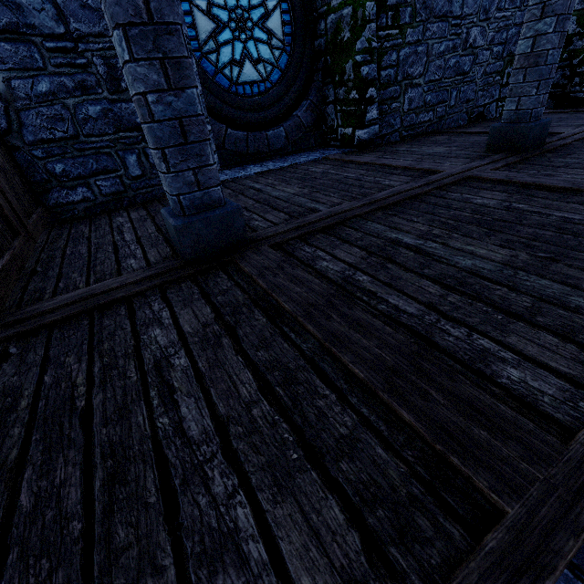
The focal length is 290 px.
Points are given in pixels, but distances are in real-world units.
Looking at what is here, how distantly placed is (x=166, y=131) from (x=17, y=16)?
3084 millimetres

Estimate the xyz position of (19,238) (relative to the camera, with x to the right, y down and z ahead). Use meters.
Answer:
(-2.40, -0.47, 2.57)

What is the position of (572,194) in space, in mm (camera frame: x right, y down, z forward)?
(2530, -876, 2633)

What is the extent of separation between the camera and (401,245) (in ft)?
7.29

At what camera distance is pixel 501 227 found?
2252mm

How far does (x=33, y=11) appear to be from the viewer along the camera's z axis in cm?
315

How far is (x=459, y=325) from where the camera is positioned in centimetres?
142

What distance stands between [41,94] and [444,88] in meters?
7.38

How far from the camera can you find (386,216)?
108 inches

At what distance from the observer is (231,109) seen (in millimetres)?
5438

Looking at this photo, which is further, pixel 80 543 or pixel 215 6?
pixel 215 6

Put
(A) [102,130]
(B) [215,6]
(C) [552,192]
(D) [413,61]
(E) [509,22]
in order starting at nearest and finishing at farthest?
1. (C) [552,192]
2. (A) [102,130]
3. (B) [215,6]
4. (D) [413,61]
5. (E) [509,22]

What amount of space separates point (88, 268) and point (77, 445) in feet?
6.20

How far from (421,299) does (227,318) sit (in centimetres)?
110

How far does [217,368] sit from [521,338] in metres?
1.38

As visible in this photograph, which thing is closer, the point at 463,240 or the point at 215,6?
the point at 463,240

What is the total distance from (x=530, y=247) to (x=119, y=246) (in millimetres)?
3431

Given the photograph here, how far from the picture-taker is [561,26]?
3430 mm

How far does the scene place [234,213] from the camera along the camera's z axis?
89.3 inches

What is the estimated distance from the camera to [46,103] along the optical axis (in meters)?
3.48

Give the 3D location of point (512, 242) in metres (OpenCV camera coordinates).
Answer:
(1.54, -0.35, 2.04)

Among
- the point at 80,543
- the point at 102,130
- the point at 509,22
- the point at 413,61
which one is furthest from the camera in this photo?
the point at 509,22

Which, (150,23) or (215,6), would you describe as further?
(215,6)
